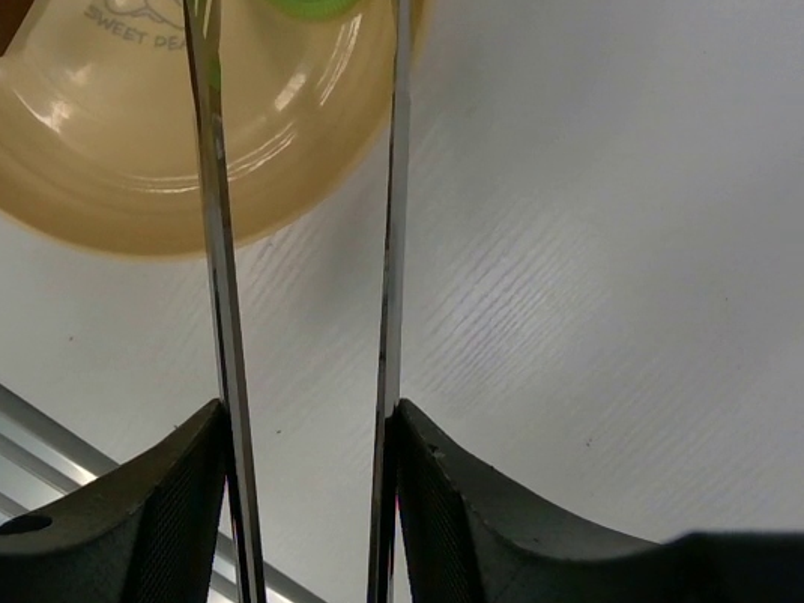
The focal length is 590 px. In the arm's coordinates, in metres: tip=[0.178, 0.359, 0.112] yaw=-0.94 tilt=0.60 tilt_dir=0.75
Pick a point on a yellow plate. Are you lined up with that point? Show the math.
Yellow plate: at (68, 133)
Where the gripper would land if lowered vertically: (330, 309)
Gap right in the picture ≈ -0.102 m
Gap up in the picture ≈ 0.069 m
Picture right, in the arm's axes = (cos(yaw), sin(yaw)) = (cos(-0.94), sin(-0.94)) = (0.590, -0.808)
Picture up, in the arm's axes = (-sin(yaw), cos(yaw)) = (0.808, 0.590)
Move = gap right × picture right + gap up × picture up = -0.102 × (0.590, -0.808) + 0.069 × (0.808, 0.590) = (-0.004, 0.123) m
Target = tip + move = (0.178, 0.359) + (-0.004, 0.123) = (0.174, 0.482) m
Length of the move = √((-0.004)² + 0.123²) = 0.123 m
Lined up (within 0.02 m)? 0.123 ≥ 0.02, so no
